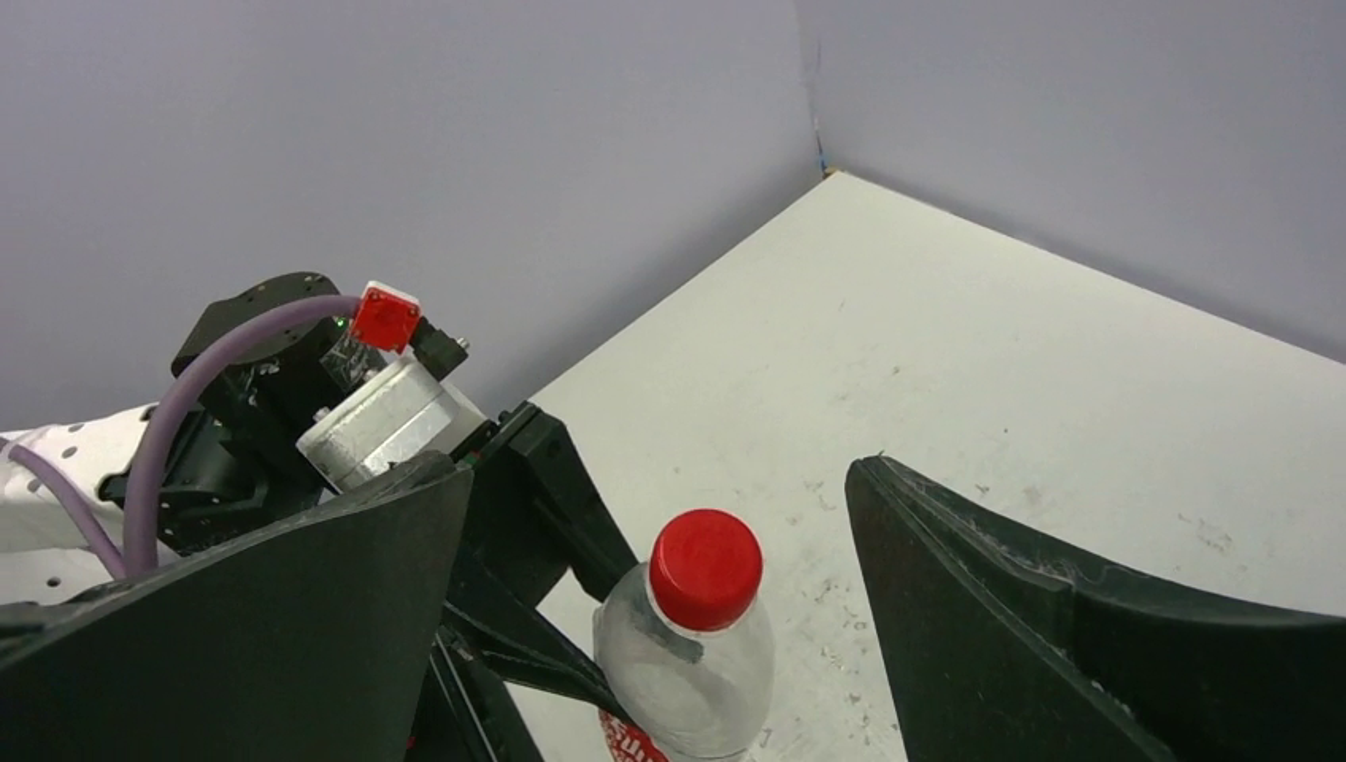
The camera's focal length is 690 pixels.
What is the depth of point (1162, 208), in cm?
61.2
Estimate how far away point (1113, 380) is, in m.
0.613
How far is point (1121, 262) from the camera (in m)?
0.682
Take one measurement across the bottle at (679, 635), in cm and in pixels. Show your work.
Physical span ≈ 6.8 cm
Endpoints: (594, 635), (772, 635)
Span in the image = 772 - 594 = 178 px
